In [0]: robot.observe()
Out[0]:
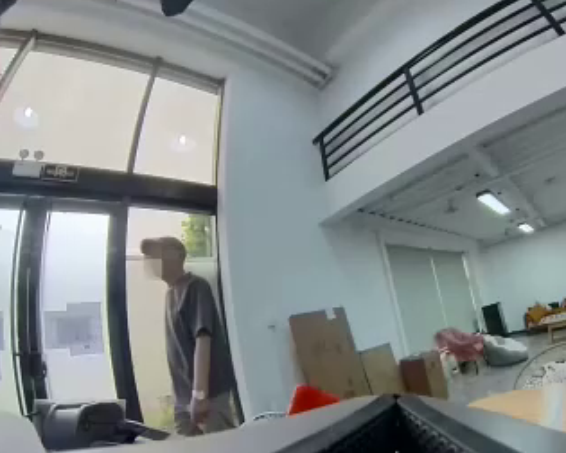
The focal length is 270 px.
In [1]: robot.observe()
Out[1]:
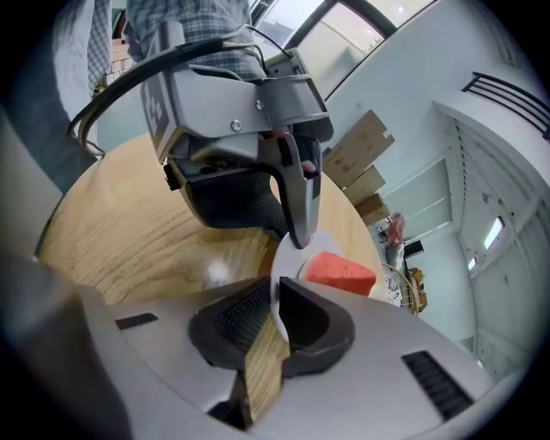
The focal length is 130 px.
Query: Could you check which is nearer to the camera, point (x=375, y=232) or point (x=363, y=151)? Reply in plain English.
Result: Should be point (x=363, y=151).
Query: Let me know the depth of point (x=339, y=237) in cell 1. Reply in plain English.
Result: 22 cm, roughly.
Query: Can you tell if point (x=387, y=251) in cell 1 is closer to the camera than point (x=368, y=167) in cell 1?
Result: Nope
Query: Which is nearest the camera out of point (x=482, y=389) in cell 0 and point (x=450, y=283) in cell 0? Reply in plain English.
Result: Point (x=482, y=389) in cell 0 is nearer the lens.
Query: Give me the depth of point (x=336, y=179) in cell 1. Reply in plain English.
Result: Approximately 210 cm.
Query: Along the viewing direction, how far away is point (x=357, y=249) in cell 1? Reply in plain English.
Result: It's about 23 cm away.
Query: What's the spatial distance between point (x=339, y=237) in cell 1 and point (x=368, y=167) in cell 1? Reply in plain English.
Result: ~262 cm
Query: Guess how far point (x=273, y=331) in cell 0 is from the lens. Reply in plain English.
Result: Around 259 cm.
